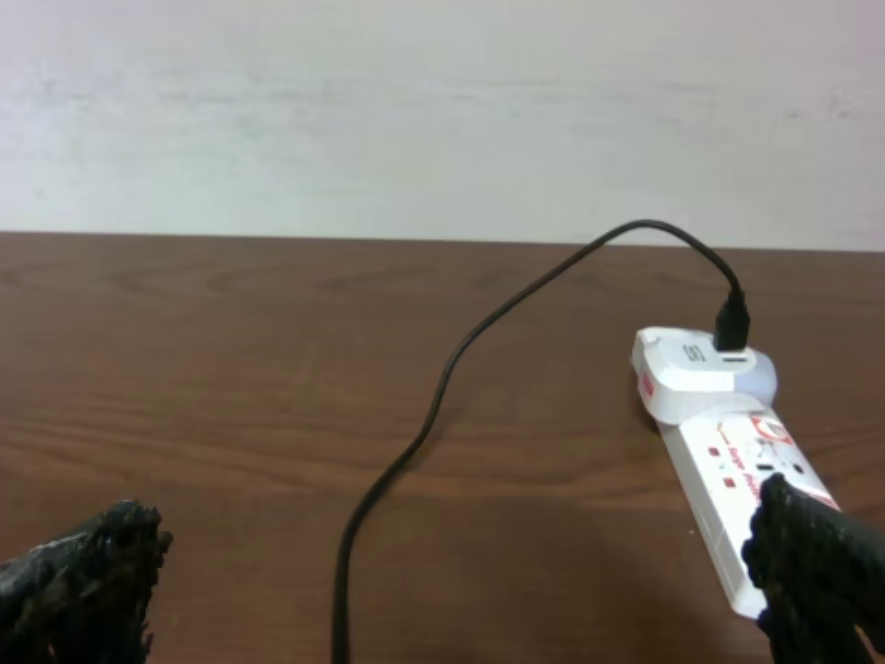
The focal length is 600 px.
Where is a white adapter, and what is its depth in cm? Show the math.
Pixel: (707, 388)
Opposite edges: (681, 481), (788, 435)
Size in the image = sqrt((788 - 681)^2 + (481 - 435)^2) = 116 px
Real size: about 6.6 cm
Depth = focal length * real size / size in the image = 600 * 6.6 / 116 = 34.1 cm
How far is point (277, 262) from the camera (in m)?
0.579
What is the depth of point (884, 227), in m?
0.592
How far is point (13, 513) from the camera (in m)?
0.312
